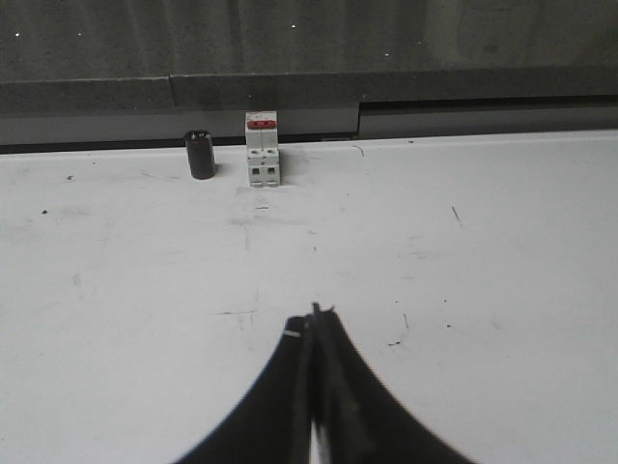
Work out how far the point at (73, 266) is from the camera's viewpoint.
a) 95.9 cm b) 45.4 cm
b) 45.4 cm
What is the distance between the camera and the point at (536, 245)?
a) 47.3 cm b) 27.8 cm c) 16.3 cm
a) 47.3 cm
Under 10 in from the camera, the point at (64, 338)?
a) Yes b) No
b) No
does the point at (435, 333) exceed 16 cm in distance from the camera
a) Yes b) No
a) Yes
